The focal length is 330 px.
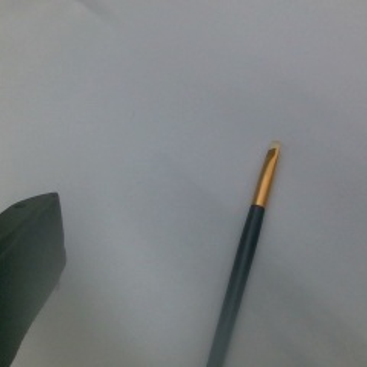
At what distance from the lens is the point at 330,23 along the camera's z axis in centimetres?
22.3

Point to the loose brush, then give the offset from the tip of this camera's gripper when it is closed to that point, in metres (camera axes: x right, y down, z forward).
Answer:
[245,246], offset (0.018, 0.023, 0.043)

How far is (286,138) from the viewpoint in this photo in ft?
0.608

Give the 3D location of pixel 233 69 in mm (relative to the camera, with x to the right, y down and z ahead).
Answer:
(32, -73, 211)

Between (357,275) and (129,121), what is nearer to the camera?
(357,275)

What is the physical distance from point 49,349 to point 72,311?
18mm

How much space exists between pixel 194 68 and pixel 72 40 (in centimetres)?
9.1

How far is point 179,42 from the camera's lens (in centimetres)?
22.5

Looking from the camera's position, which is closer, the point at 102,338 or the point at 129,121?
the point at 102,338

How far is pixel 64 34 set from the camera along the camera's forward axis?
237 mm

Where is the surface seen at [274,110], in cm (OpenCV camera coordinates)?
(5.4, -4.3, 19.4)

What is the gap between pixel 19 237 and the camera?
61mm

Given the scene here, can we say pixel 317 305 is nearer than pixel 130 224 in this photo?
Yes

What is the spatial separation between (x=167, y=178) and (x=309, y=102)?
3.77 inches

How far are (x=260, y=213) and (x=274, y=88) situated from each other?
8.5cm

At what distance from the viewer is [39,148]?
194 mm

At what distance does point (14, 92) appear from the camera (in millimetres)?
215

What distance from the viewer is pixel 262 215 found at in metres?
0.162
